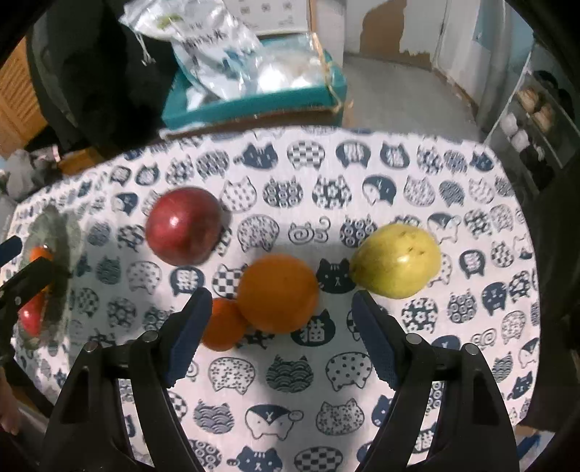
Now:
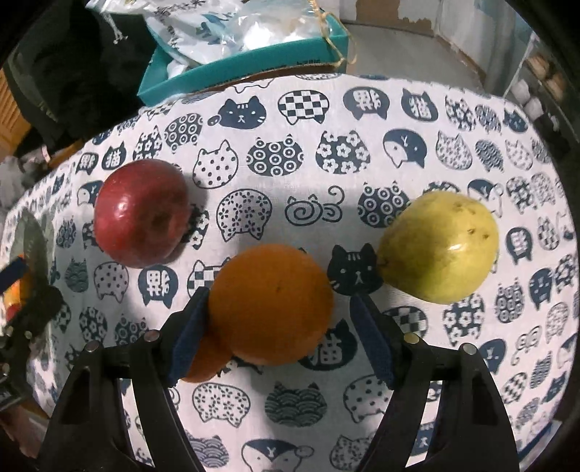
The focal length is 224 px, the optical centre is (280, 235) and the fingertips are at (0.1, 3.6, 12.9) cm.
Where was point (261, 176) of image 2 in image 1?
[272, 207]
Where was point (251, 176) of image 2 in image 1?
[265, 206]
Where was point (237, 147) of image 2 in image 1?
[255, 183]
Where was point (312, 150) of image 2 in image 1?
[310, 190]
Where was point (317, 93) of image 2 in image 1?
[316, 144]
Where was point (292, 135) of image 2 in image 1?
[296, 177]
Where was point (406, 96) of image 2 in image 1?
[385, 148]
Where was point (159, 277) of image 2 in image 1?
[188, 276]
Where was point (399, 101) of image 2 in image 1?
[378, 153]
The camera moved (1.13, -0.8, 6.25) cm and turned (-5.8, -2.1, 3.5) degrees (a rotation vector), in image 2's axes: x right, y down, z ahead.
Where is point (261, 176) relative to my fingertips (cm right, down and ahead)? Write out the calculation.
Same point in image 1: (272, 207)
Lens distortion: small
Without the rotation = (272, 207) rotated by (5.8, 2.1, -3.5) degrees = (278, 184)
Parallax in x = 278 − 261 = 17 px
Pixels from centre = 278 − 280 = -2 px
Depth = (focal length × move right − pixels from centre × move ahead) ÷ parallax = (224 × 1.13 − (-2) × 6.25) ÷ 17 = (253.12 − (-12.5)) ÷ 17 = 265.62 ÷ 17 = 15.6 cm
Right of the camera = (x − centre x) × depth ÷ focal length = (261 − 280) × 15.6 ÷ 224 = -1.3 cm
Down from the camera = (y − centre y) × depth ÷ focal length = (176 − 235) × 15.6 ÷ 224 = -4.1 cm
From the fingertips = (right, down, depth) − fingertips = (-1.3, -4.1, 15.6) − (0.1, 3.6, 12.9) = (-1.4, -7.7, 2.7) cm
Would closing now pinch that exact spot? no
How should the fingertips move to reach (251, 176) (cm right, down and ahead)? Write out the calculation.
Same point in image 1: (265, 206)
Lens distortion: small
Without the rotation = (265, 206) rotated by (5.8, 2.1, -3.5) degrees = (271, 183)
Parallax in x = 271 − 251 = 20 px
Pixels from centre = 271 − 280 = -9 px
Depth = (focal length × move right − pixels from centre × move ahead) ÷ parallax = (224 × 1.13 − (-9) × 6.25) ÷ 20 = (253.12 − (-56.25)) ÷ 20 = 309.37 ÷ 20 = 15.5 cm
Right of the camera = (x − centre x) × depth ÷ focal length = (251 − 280) × 15.5 ÷ 224 = -2.0 cm
Down from the camera = (y − centre y) × depth ÷ focal length = (176 − 235) × 15.5 ÷ 224 = -4.1 cm
From the fingertips = (right, down, depth) − fingertips = (-2.0, -4.1, 15.5) − (0.1, 3.6, 12.9) = (-2.1, -7.7, 2.6) cm
Would closing now pinch that exact spot? no
